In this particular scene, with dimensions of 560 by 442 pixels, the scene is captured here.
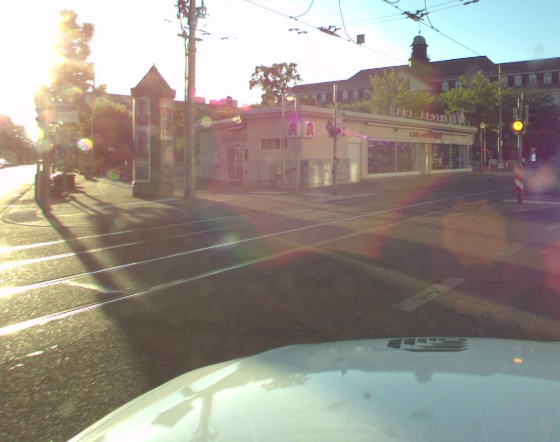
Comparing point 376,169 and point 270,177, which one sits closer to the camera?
point 270,177

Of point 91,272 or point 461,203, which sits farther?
point 461,203

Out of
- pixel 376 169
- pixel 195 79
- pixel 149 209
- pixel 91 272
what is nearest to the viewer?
pixel 91 272

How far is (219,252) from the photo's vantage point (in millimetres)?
7971

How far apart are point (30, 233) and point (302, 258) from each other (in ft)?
21.2

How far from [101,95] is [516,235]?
2267 centimetres

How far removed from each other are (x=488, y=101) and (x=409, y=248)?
43.4 m

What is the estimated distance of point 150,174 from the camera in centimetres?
2182

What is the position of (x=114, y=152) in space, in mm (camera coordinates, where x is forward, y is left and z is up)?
(55994, 15864, 7178)

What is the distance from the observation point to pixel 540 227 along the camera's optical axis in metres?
8.99

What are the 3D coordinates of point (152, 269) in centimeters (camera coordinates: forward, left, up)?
(706, 149, -57)

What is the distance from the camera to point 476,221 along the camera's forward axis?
9963 mm

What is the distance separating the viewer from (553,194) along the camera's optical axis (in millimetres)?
15484

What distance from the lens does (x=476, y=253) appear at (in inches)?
270

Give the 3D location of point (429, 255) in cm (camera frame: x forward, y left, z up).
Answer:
(688, -216, -52)

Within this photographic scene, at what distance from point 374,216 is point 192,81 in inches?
437

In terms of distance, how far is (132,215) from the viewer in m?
14.2

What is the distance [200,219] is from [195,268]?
17.9ft

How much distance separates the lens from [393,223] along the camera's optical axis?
1008 centimetres

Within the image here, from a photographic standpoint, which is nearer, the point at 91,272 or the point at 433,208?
the point at 91,272

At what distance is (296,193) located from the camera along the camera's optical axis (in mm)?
19185

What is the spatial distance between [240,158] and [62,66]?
36.5 ft

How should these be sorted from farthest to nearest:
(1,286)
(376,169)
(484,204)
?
(376,169) → (484,204) → (1,286)
